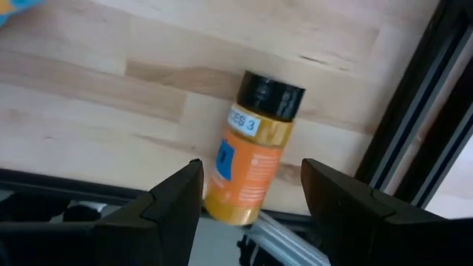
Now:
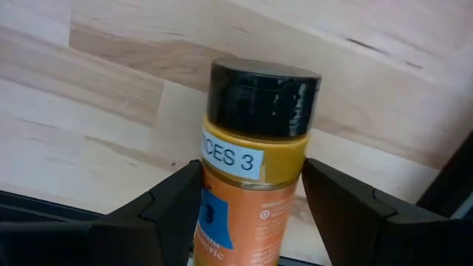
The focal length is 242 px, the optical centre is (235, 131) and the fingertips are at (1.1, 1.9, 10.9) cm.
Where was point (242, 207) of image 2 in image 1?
[241, 154]
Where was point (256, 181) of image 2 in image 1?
[253, 138]
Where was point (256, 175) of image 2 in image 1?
[254, 134]
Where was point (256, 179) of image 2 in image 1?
[253, 136]
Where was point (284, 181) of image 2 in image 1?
[273, 144]
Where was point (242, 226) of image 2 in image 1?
[239, 166]
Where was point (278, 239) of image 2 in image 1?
[263, 187]
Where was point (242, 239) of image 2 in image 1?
[237, 176]
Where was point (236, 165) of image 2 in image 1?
[244, 125]
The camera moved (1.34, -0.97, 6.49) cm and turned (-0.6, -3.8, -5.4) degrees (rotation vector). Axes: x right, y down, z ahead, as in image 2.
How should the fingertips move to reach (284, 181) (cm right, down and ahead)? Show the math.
Same point in image 1: (273, 144)
Lens distortion: small
Without the rotation = (273, 144) rotated by (0.6, 3.8, 5.4) degrees = (288, 146)
Parallax in y = 146 − 181 = -35 px
Pixels from centre = 146 − 131 = 15 px
Depth = (focal length × move down − pixels from centre × move ahead) / parallax = (242 × (-0.97) − 15 × 6.49) / (-35) = (-234.74 − 97.35) / (-35) = -332.09 / (-35) = 9.5 cm
Right of the camera = (x − centre x) × depth / focal length = (284 − 235) × 9.5 / 242 = 1.9 cm
Down from the camera = (y − centre y) × depth / focal length = (181 − 131) × 9.5 / 242 = 2.0 cm
Offset = (right, down, depth) − fingertips = (1.9, 2.0, 9.5) − (1.1, 1.9, 10.9) = (0.8, 0.1, -1.4) cm
Between the fingers? yes
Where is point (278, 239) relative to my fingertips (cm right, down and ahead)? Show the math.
Same point in image 1: (263, 187)
Lens distortion: small
Without the rotation = (263, 187) rotated by (0.6, 3.8, 5.4) degrees = (274, 188)
Parallax in y = 188 − 239 = -51 px
Pixels from centre = 188 − 131 = 57 px
Depth = (focal length × move down − pixels from centre × move ahead) / parallax = (242 × (-0.97) − 57 × 6.49) / (-51) = (-234.74 − 369.93) / (-51) = -604.67 / (-51) = 11.9 cm
Right of the camera = (x − centre x) × depth / focal length = (278 − 235) × 11.9 / 242 = 2.1 cm
Down from the camera = (y − centre y) × depth / focal length = (239 − 131) × 11.9 / 242 = 5.3 cm
Offset = (right, down, depth) − fingertips = (2.1, 5.3, 11.9) − (1.1, 1.9, 10.9) = (1.0, 3.4, 1.0) cm
Between the fingers? no
